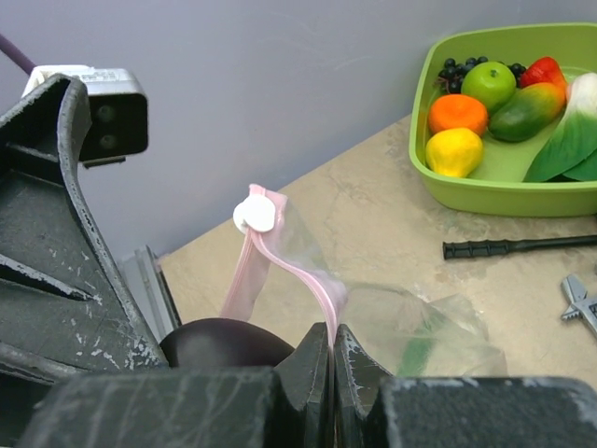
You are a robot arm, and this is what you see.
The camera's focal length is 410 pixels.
Query: Let me know how far beyond the spot at pixel (474, 188) the spot at pixel (129, 227) sits along the viewing direction. (Unit: centimetres) Tell me briefly.
Result: Roughly 17.0 cm farther from the camera.
Query: What's the camera depth reading for the spot at pixel (444, 206)? (Unit: centimetres) Tell me briefly.
Result: I'd estimate 52.8 cm.
Query: Is it more than 40 cm from the camera to the spot at pixel (581, 56)?
Result: yes
